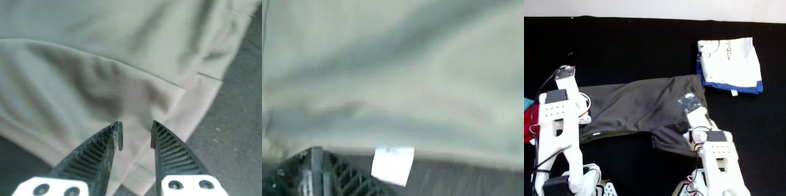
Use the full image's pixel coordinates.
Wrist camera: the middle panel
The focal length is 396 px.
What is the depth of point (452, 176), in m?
0.201
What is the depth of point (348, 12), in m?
0.183
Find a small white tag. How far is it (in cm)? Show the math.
Location: (391, 164)
Opposite edges: (372, 158), (411, 168)
Size in pixels = √((411 − 372)² + (168 − 158)²) = 40 px
True size ≈ 2.0 cm
Depth = focal length × true size / size in pixels = 396 × 2.0 / 40 = 19.8 cm
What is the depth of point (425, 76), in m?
0.184
